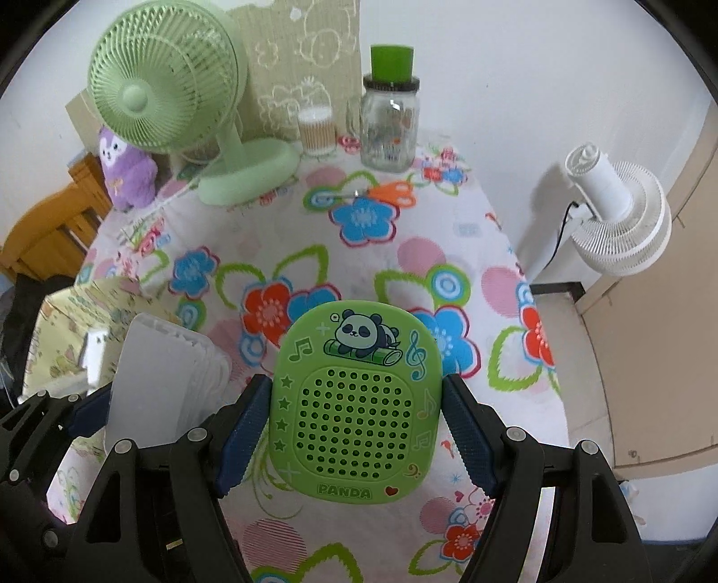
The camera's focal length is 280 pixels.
Could you estimate how far the green speaker located at (354,410) is from the camera?
[1] 4.3 inches
[2] 8.8 inches
1

Tell me the distance from the viewpoint to the spot at (236,491).
[1] 7.2 inches
[2] 4.7 inches
1

What's the camera depth reading for the spot at (212,140)?
[1] 15.9 inches
[2] 3.5 inches
[3] 1.7 inches
[4] 7.5 inches
1

Estimate the true distance between the green speaker located at (354,410) and the spot at (212,140).
[1] 21.2 inches
[2] 10.4 inches
1

The spot at (320,466) — depth?
[1] 1.5 inches
[2] 4.0 inches
[3] 6.5 inches
[4] 2.5 inches
2

Is the spot at (198,417) nearer the camera than the spot at (218,169) is?
[1] No
[2] Yes
2

